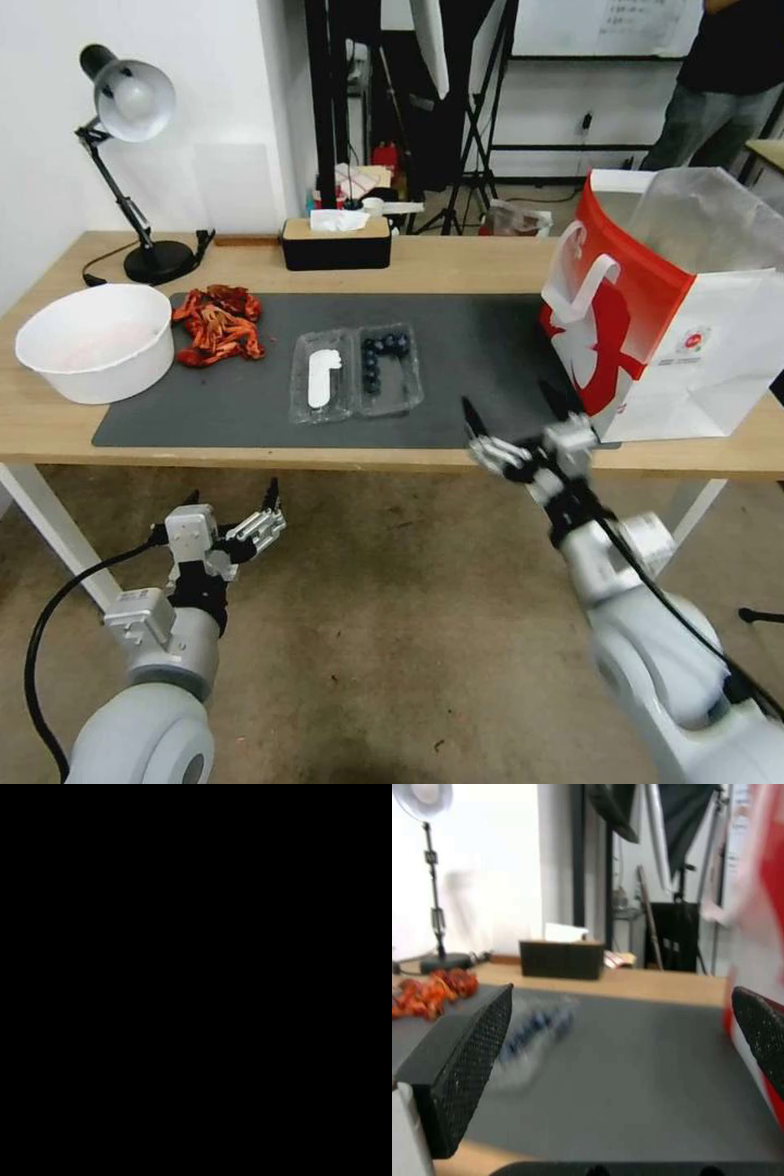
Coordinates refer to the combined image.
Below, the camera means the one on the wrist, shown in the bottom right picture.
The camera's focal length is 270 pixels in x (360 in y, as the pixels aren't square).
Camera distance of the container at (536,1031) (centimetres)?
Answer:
About 44.6 centimetres from the camera.
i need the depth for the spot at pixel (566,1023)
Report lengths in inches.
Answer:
I'd estimate 18.4 inches.
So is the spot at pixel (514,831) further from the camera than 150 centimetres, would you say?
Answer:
no
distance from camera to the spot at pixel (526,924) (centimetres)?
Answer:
Roughly 88.5 centimetres.
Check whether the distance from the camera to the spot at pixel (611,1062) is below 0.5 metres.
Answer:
yes
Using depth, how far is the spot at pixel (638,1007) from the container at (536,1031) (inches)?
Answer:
~8.9 inches
